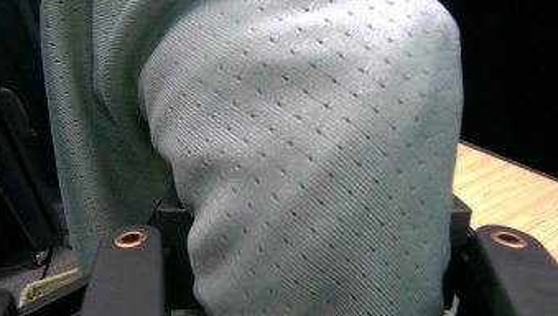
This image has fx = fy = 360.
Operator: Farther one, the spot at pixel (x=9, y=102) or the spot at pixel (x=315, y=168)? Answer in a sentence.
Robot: Checking the spot at pixel (x=9, y=102) against the spot at pixel (x=315, y=168), the farther from the camera turns out to be the spot at pixel (x=9, y=102).
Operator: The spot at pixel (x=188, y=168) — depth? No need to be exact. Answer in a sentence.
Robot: The spot at pixel (x=188, y=168) appears at a camera distance of 3 inches.
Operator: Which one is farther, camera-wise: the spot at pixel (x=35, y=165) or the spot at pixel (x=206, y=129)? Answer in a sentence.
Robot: Depth comparison of the spot at pixel (x=35, y=165) and the spot at pixel (x=206, y=129): the farther is the spot at pixel (x=35, y=165).
